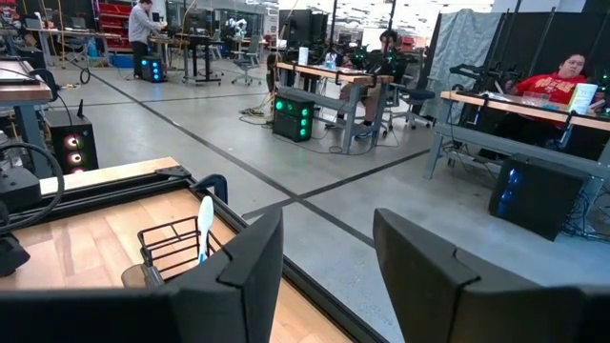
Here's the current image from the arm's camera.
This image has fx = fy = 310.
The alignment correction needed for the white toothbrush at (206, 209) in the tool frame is 0.105m left and 0.085m down.
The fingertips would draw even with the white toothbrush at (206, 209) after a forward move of 0.169m.
